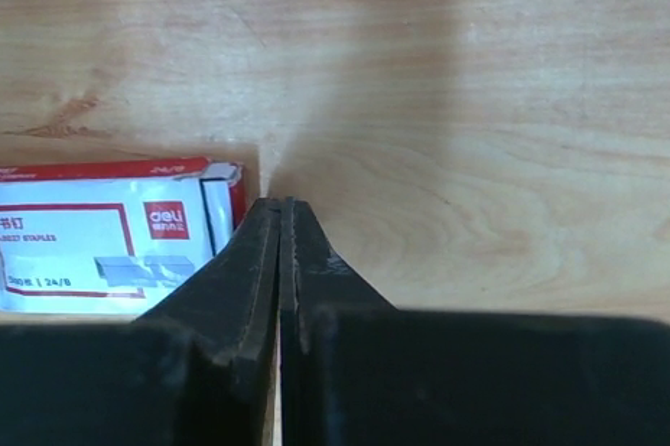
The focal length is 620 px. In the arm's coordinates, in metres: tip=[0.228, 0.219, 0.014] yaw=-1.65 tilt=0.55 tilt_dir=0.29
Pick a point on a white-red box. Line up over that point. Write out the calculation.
White-red box: pixel (100, 233)
Where the gripper would land: (259, 210)
Error right in the picture ≈ -0.037 m
Error up in the picture ≈ -0.003 m
Picture right, in the arm's axes = (cos(yaw), sin(yaw)) = (cos(-1.65), sin(-1.65)) = (-0.079, -0.997)
Picture up, in the arm's axes = (-sin(yaw), cos(yaw)) = (0.997, -0.079)
Move = error right × picture right + error up × picture up = -0.037 × (-0.079, -0.997) + (-0.003) × (0.997, -0.079) = (0.000, 0.037) m
Target = tip + move = (0.228, 0.219) + (0.000, 0.037) = (0.228, 0.256) m
Length of the move = √(0.000² + 0.037²) = 0.037 m
Lined up already (within 0.02 m)? 0.037 ≥ 0.02, so no
